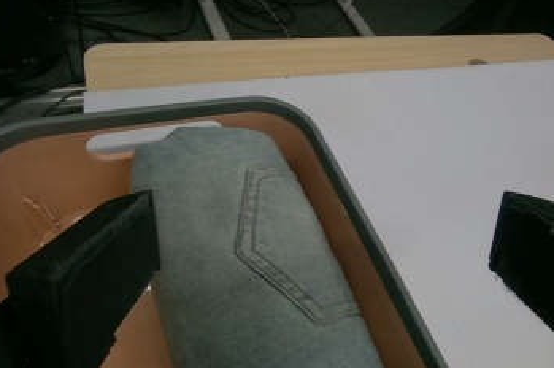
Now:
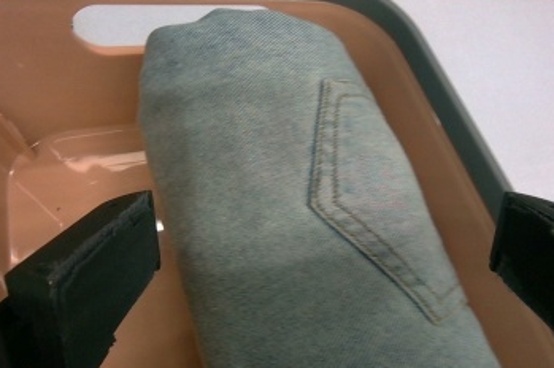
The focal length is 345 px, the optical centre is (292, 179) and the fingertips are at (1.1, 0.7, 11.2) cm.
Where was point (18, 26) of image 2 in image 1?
[54, 152]
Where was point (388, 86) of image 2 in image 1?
[304, 164]
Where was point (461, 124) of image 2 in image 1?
[345, 192]
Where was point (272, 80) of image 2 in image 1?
[212, 173]
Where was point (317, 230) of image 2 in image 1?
[239, 268]
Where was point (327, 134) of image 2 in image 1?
[250, 205]
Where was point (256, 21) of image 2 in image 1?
[203, 135]
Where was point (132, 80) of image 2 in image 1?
[125, 176]
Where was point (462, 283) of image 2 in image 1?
[356, 300]
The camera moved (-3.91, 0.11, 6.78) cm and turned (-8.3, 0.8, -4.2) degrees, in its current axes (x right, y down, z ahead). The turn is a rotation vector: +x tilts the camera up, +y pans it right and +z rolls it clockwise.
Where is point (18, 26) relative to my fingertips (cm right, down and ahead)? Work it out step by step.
Same point in image 1: (54, 152)
Lens distortion: small
Without the rotation = (54, 152) rotated by (8.3, -0.8, 4.2) degrees = (45, 82)
Shift in y = 82 - 26 = 56 px
Pixels from centre = 82 - 179 = -97 px
Depth = (focal length · move down - pixels from centre · move ahead) / shift = (345 · 0.11 - (-97) · 6.78) / 56 = (37.95 - (-657.66)) / 56 = 695.61 / 56 = 12.4 cm
Right of the camera ≈ -10.0 cm
Down from the camera ≈ -5.6 cm
From the fingertips = (right, down, depth) - fingertips = (-10.0, -5.6, 12.4) - (1.1, 0.7, 11.2) = (-11.1, -6.3, 1.2) cm
Between the fingers? no
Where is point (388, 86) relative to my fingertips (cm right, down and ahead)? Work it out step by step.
Same point in image 1: (304, 164)
Lens distortion: small
Without the rotation = (304, 164) rotated by (8.3, -0.8, 4.2) degrees = (302, 114)
Shift in x = 302 - 388 = -86 px
Pixels from centre = 302 - 292 = 10 px
Depth = (focal length · move right - pixels from centre · move ahead) / shift = (345 · (-3.91) - 10 · 6.78) / (-86) = (-1348.95 - 67.8) / (-86) = -1416.75 / (-86) = 16.5 cm
Right of the camera = (x - centre x) · depth / focal length = (388 - 292) · 16.5 / 345 = 4.6 cm
Down from the camera = (y - centre y) · depth / focal length = (86 - 179) · 16.5 / 345 = -4.4 cm
From the fingertips = (right, down, depth) - fingertips = (4.6, -4.4, 16.5) - (1.1, 0.7, 11.2) = (3.5, -5.1, 5.3) cm
Between the fingers? no
